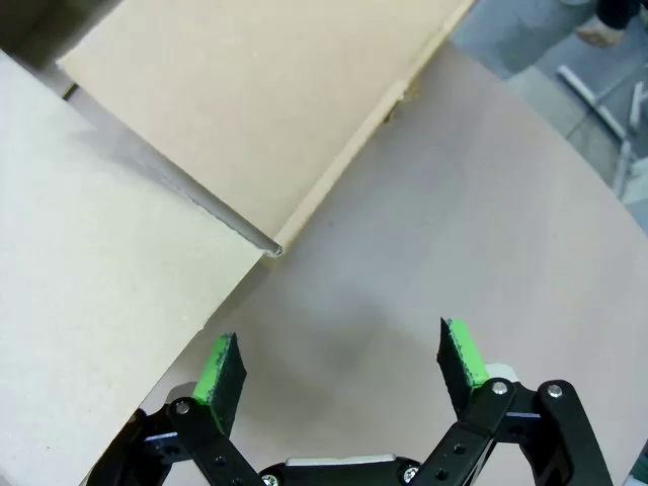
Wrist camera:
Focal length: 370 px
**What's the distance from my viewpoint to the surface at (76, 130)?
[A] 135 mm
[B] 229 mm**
A

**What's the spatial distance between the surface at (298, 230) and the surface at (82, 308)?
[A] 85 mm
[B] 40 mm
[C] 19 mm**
A

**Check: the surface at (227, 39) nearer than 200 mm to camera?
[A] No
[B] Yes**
B

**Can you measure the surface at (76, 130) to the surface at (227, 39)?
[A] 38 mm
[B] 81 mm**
B

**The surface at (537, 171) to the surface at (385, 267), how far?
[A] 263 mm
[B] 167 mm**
B

